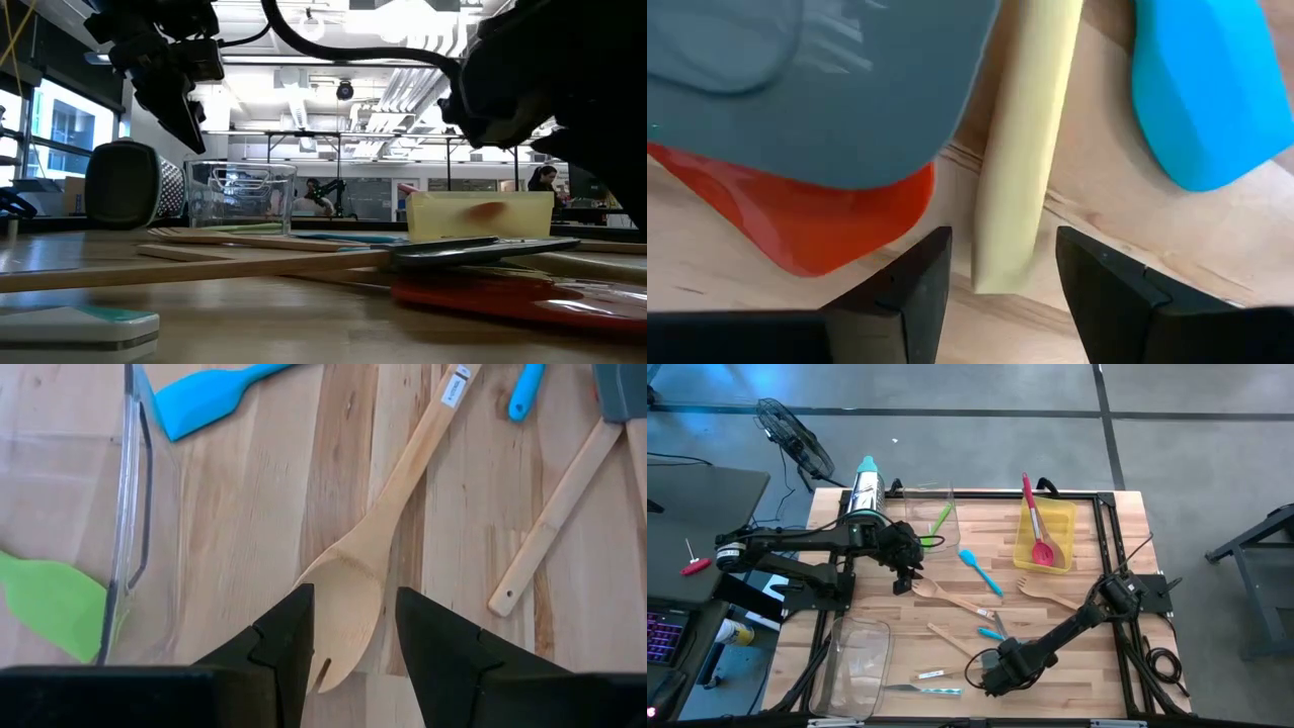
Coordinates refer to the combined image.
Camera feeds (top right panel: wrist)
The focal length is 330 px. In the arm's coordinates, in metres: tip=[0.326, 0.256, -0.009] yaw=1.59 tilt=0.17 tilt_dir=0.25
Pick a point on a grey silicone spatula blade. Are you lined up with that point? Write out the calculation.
Grey silicone spatula blade: pixel (820, 81)
Going straight down, the gripper lands at: (1007, 238)
Offset right in the picture ≈ -0.039 m
Offset up in the picture ≈ 0.058 m
Picture right, in the arm's axes = (cos(yaw), sin(yaw)) = (cos(1.59), sin(1.59)) = (-0.019, 1.000)
Picture up, in the arm's axes = (-sin(yaw), cos(yaw)) = (-1.000, -0.019)
Move = offset right · picture right + offset up · picture up = -0.039 · (-0.019, 1.000) + 0.058 · (-1.000, -0.019) = (-0.057, -0.040) m
Goal = tip + move = (0.326, 0.256) + (-0.057, -0.040) = (0.269, 0.216) m
Distance to move = √((-0.057)² + (-0.040)²) = 0.070 m
Lined up (within 0.02 m)? 0.070 ≥ 0.02, so no
